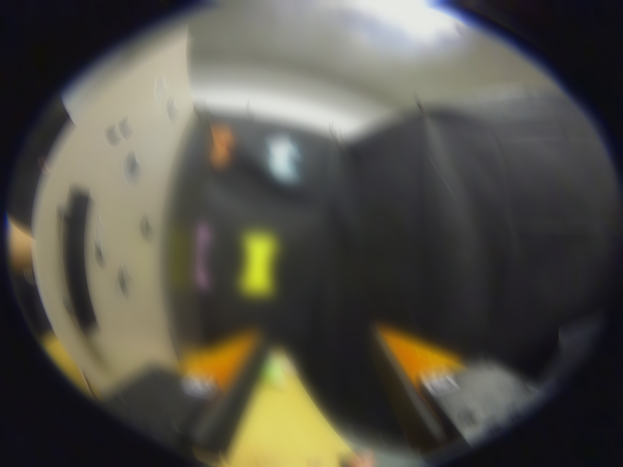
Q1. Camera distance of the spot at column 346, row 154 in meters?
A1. 1.166 m.

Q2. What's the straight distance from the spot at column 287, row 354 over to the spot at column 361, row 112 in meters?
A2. 2.160 m.

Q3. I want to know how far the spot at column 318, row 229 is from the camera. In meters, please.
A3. 1.173 m.

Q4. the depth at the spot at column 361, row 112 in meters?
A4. 1.480 m.

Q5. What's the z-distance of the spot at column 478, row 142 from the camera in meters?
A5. 0.486 m.

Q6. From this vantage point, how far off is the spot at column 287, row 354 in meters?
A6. 1.089 m.

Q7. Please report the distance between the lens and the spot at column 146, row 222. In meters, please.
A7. 0.283 m.

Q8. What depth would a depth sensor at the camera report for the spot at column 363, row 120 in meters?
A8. 1.482 m.

